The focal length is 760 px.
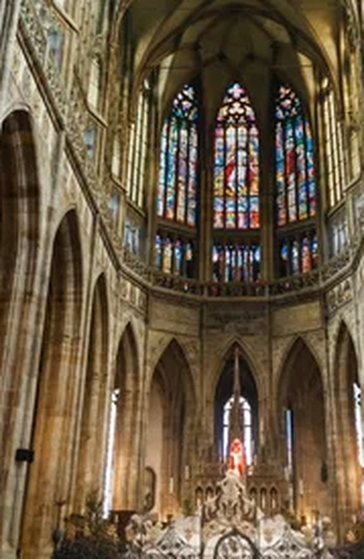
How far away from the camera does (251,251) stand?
33996 millimetres

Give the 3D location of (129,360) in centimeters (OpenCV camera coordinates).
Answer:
(-202, 310, 3008)

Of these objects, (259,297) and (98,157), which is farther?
(259,297)

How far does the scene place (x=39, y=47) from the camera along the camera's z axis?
16486mm

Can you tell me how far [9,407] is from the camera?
15.7 m

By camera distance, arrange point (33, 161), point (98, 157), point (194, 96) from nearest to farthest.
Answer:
point (33, 161) < point (98, 157) < point (194, 96)

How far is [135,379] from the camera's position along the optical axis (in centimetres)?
3017

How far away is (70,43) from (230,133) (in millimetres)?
16844

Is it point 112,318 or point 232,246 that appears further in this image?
point 232,246

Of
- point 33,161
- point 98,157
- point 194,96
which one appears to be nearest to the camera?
point 33,161

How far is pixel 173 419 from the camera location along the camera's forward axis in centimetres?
3487

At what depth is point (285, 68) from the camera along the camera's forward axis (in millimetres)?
33931

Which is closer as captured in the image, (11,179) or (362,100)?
(11,179)

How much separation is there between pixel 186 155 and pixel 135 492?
595 inches

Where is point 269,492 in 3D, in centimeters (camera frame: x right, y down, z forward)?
(314, 753, 2775)

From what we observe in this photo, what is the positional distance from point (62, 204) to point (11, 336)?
4169mm

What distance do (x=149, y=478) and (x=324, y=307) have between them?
412 inches

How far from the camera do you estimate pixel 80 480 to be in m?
23.3

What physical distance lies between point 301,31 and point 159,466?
19.7 metres

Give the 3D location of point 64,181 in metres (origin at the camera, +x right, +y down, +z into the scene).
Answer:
(-2.93, -2.46, 19.06)

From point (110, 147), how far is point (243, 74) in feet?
39.2

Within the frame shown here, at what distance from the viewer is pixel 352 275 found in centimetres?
2717

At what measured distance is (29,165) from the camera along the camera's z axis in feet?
55.7
